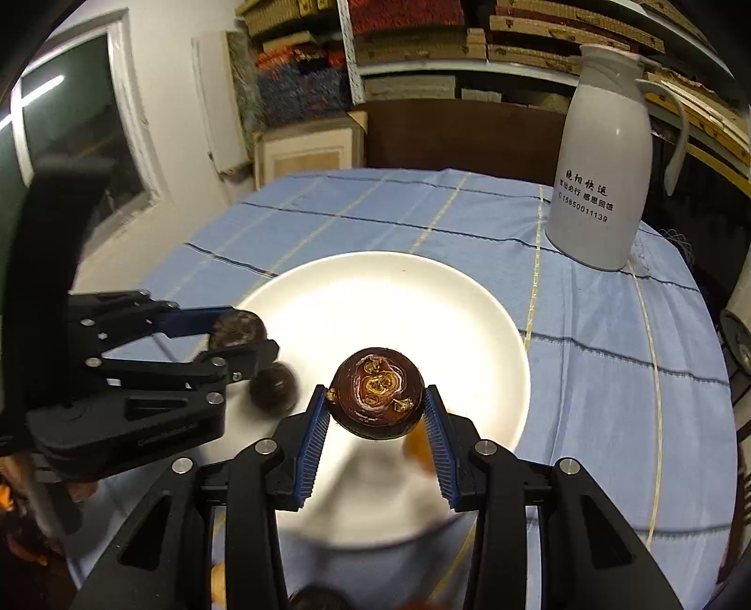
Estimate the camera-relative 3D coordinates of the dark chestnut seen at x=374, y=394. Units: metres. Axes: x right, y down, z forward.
(-0.001, 0.029, 0.110)
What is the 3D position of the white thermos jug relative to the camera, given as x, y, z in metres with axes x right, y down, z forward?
(0.258, -0.170, 0.221)
